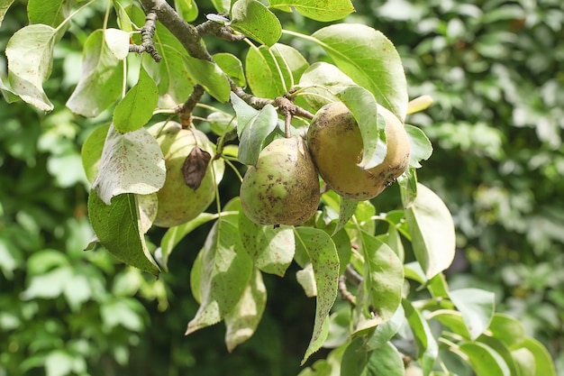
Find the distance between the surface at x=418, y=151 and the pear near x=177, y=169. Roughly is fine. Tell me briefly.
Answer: About 182 mm apart.
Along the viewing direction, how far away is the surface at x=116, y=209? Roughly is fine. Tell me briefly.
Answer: Around 667 mm.
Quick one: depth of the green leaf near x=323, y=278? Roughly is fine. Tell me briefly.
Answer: 674 mm or so.
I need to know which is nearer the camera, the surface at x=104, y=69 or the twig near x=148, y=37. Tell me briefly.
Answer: Closer: the twig near x=148, y=37
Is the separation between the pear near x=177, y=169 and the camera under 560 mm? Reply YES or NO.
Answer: NO
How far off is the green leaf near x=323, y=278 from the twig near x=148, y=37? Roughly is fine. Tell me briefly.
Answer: Just about 204 mm.
